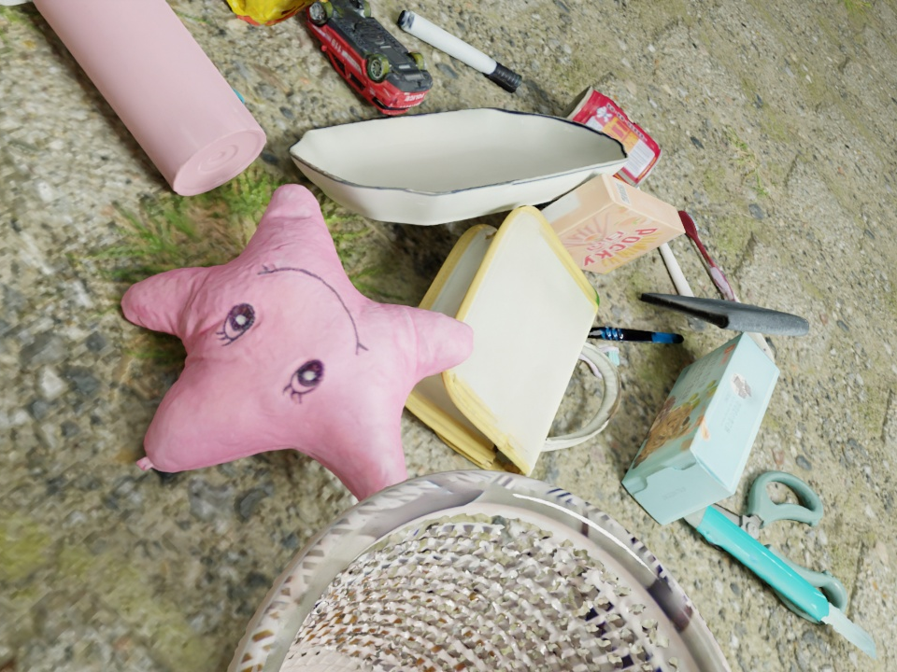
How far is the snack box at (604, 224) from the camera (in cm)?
69.0
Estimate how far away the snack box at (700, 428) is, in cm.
69.4
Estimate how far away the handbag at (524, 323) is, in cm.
60.1
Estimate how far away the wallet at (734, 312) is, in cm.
76.0
